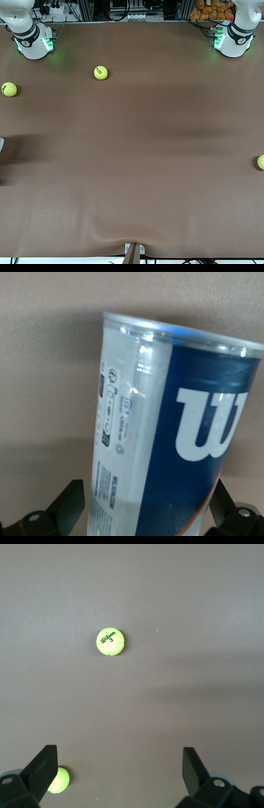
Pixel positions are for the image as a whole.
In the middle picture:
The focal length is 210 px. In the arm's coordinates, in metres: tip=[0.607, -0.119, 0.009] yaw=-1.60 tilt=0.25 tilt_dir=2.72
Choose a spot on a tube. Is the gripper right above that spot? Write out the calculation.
Tube: pixel (146, 503)
Going straight down, the gripper lands at: (148, 474)
Gap right in the picture ≈ 0.008 m
Gap up in the picture ≈ 0.031 m, ignoring height (the point only appears below the landing spot because of the viewpoint)
Picture right, in the arm's axes = (cos(yaw), sin(yaw)) = (cos(-1.60), sin(-1.60)) = (-0.029, -1.000)
Picture up, in the arm's axes = (-sin(yaw), cos(yaw)) = (1.000, -0.029)
Move = gap right * picture right + gap up * picture up = 0.008 * (-0.029, -1.000) + 0.031 * (1.000, -0.029) = (0.031, -0.009) m
Target = tip + move = (0.607, -0.119) + (0.031, -0.009) = (0.638, -0.128) m
Length of the move = sqrt(0.031^2 + (-0.009)^2) = 0.032 m
Lined up (within 0.02 m)? 0.032 >= 0.02, so no
